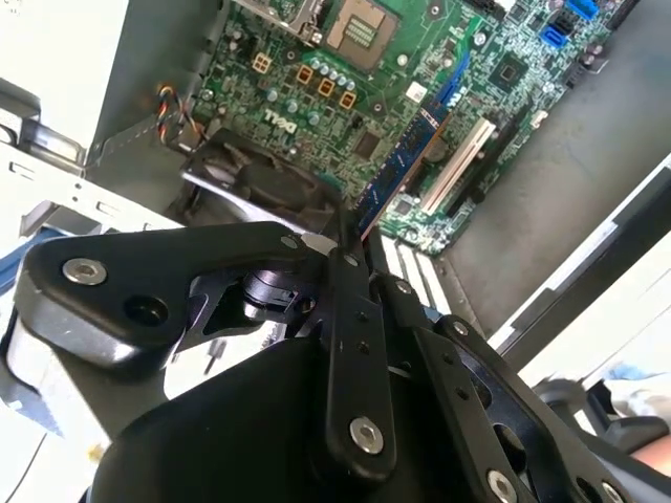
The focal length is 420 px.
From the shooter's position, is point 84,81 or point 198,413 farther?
point 84,81

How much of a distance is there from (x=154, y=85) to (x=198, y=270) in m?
0.197

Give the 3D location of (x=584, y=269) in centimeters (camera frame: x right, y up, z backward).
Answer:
(13.0, -1.0, -21.4)

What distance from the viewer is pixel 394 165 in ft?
0.508

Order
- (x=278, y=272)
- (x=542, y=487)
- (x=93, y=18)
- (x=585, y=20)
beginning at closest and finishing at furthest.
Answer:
(x=542, y=487)
(x=278, y=272)
(x=93, y=18)
(x=585, y=20)

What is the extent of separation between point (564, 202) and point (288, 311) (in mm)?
237

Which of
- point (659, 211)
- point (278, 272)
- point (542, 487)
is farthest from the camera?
point (659, 211)

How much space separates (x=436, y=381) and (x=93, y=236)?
72 mm

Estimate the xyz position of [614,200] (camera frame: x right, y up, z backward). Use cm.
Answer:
(16.2, 2.9, -23.7)

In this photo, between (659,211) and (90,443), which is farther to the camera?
(659,211)

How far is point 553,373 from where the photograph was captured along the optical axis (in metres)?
0.493

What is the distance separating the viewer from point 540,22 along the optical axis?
291 millimetres

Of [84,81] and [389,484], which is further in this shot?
[84,81]

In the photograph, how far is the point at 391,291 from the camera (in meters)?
0.120

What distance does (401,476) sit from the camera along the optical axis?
6.5 centimetres

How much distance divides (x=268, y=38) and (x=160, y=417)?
0.297m

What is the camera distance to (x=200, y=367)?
44.5 cm

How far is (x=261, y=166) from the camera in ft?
0.861

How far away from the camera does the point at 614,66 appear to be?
0.283m

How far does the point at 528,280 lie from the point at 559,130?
123 mm

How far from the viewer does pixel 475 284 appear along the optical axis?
324mm

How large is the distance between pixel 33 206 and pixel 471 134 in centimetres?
31.0

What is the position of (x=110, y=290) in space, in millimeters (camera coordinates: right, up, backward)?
(-38, -7, -70)
